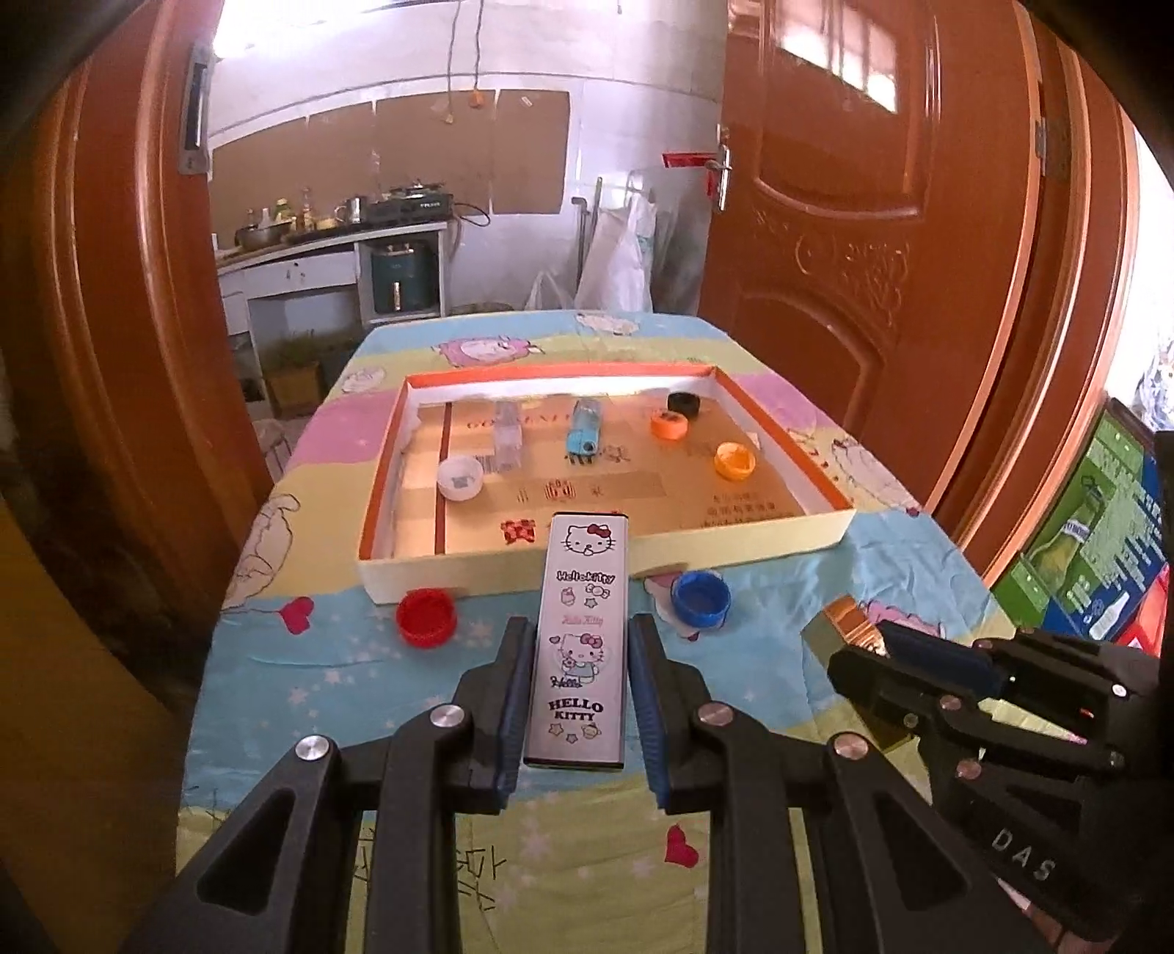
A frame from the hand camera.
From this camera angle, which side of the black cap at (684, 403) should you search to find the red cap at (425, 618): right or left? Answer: Left.
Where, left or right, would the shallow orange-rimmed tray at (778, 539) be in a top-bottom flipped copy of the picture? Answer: Right.
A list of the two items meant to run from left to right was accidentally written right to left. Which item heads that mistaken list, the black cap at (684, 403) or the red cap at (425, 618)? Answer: The black cap.
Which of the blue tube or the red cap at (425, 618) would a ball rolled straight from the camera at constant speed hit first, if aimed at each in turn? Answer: The red cap.
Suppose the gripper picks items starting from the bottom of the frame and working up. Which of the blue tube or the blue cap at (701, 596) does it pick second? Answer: The blue tube.
